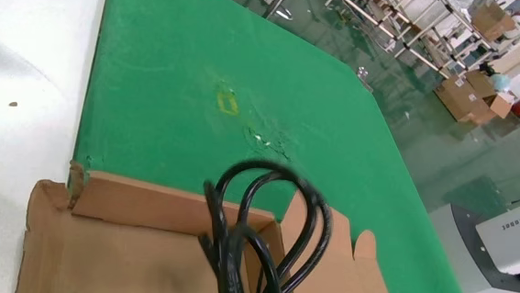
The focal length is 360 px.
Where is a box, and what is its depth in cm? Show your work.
Pixel: (490, 19)
Opposite edges: (479, 6), (503, 33)
Size in pixels = sqrt((503 - 479)^2 + (33 - 6)^2) = 36 px
True size: about 40.0 cm
Depth = focal length * true size / size in pixels = 360 * 40.0 / 36 = 400.0 cm
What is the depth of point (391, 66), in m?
3.999
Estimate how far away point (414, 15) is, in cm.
431.0
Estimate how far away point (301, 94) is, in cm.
62.4
